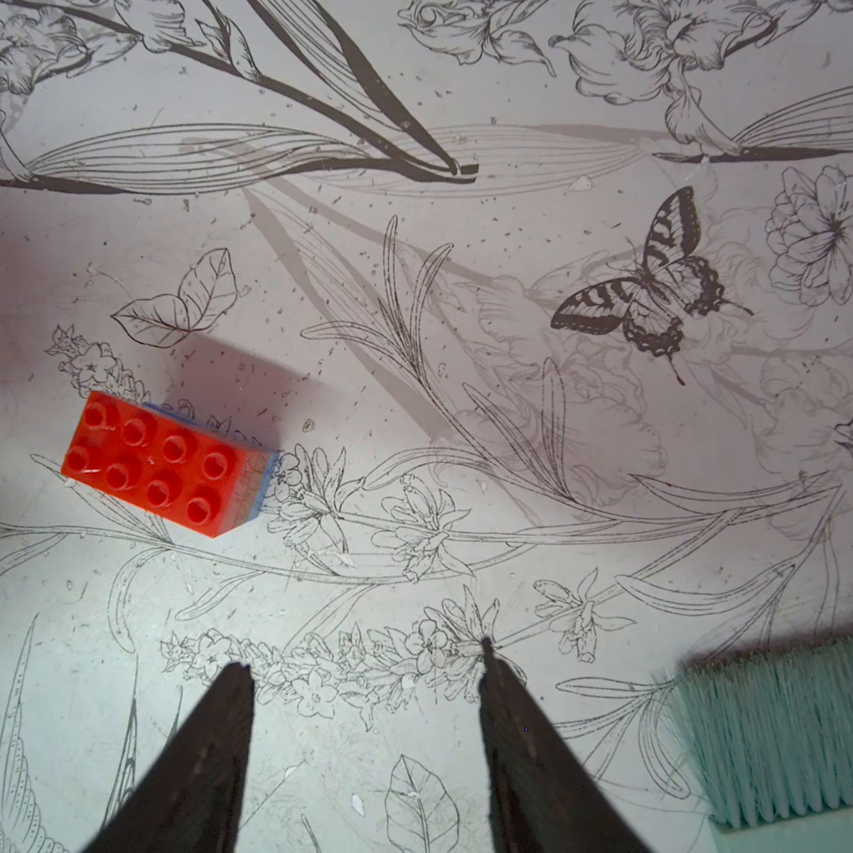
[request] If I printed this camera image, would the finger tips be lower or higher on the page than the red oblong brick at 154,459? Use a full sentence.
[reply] The finger tips are lower in the camera image.
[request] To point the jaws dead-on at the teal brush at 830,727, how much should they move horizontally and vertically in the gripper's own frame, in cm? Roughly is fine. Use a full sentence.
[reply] The alignment correction needed for the teal brush at 830,727 in the gripper's own frame is 20cm to the right and 11cm down.
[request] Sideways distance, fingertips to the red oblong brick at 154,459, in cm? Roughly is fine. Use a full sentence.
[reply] The horizontal offset in the image from the tool tip to the red oblong brick at 154,459 is 8cm to the left.
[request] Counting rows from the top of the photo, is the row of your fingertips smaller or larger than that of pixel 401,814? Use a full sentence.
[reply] The row number is smaller for the fingertips.
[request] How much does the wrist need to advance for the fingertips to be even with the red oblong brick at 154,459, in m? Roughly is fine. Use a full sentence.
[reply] The forward distance from the fingertips along the gripper's pointing direction to the red oblong brick at 154,459 is 0.09m.
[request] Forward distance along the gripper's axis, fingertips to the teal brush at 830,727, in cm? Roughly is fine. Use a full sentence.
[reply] The axial distance from the jaws to the teal brush at 830,727 is 7cm.
